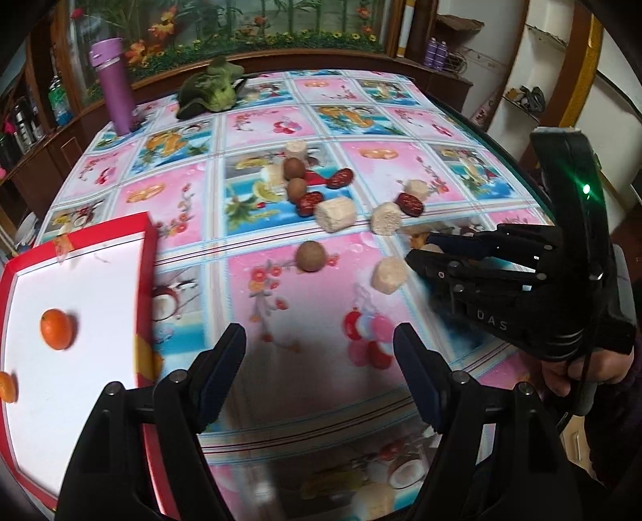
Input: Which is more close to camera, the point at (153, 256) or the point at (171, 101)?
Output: the point at (153, 256)
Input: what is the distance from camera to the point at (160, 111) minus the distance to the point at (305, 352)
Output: 21.4 cm
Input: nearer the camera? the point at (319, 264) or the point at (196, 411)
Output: the point at (196, 411)
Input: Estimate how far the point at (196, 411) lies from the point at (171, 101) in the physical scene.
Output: 59.5 cm
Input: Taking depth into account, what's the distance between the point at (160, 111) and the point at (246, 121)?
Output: 24.8 cm
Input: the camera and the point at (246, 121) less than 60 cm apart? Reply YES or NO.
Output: YES
